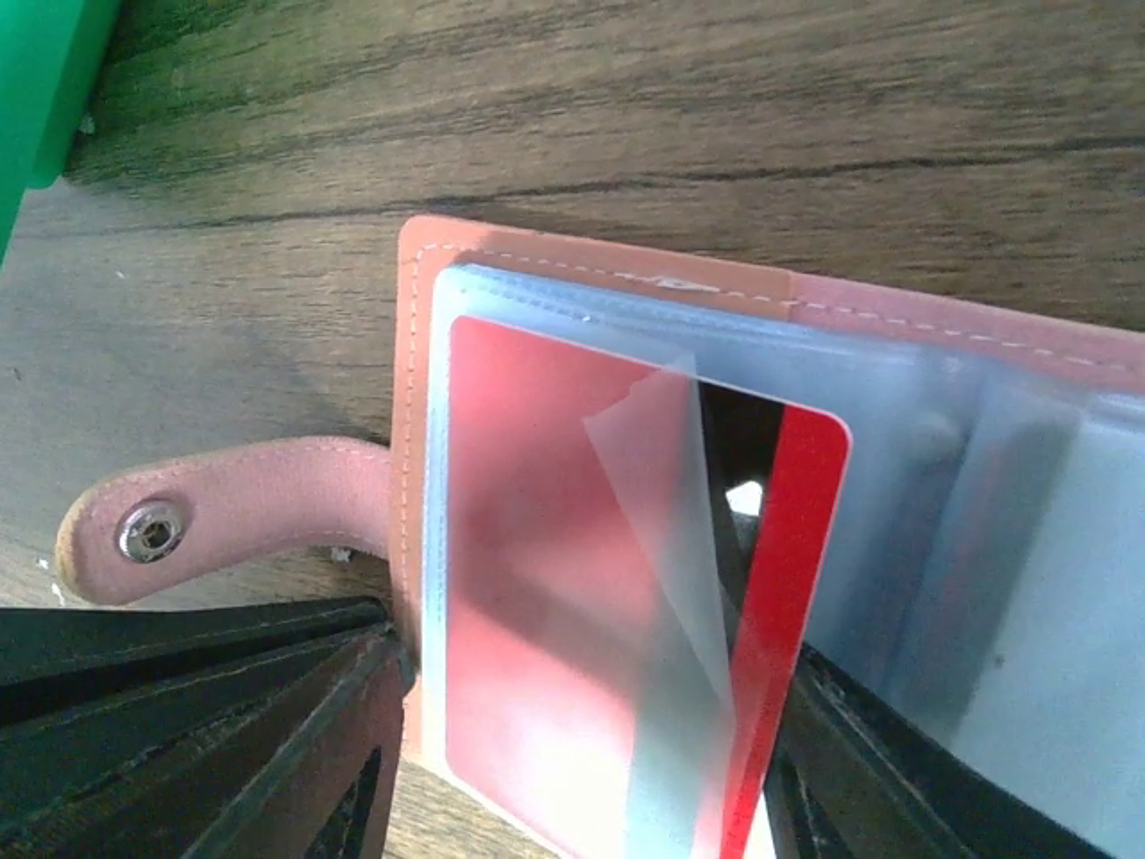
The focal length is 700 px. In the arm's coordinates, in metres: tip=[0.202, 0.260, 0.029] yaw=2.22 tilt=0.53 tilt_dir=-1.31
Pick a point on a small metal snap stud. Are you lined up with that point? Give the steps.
Small metal snap stud: pixel (152, 527)
Spot straight below the gripper: (596, 664)
Offset right in the picture ~ -0.061 m
Offset up in the picture ~ 0.017 m
Picture right, in the arm's axes = (cos(yaw), sin(yaw)) = (cos(2.22), sin(2.22)) = (-0.605, 0.797)
Picture up, in the arm's axes = (-sin(yaw), cos(yaw)) = (-0.797, -0.605)
Move = offset right * picture right + offset up * picture up = -0.061 * (-0.605, 0.797) + 0.017 * (-0.797, -0.605) = (0.023, -0.059) m
Goal = tip + move = (0.202, 0.260) + (0.023, -0.059) = (0.225, 0.201) m
Length of the move = sqrt(0.023**2 + (-0.059)**2) = 0.063 m
Lined up (within 0.02 m)? 0.063 >= 0.02, so no
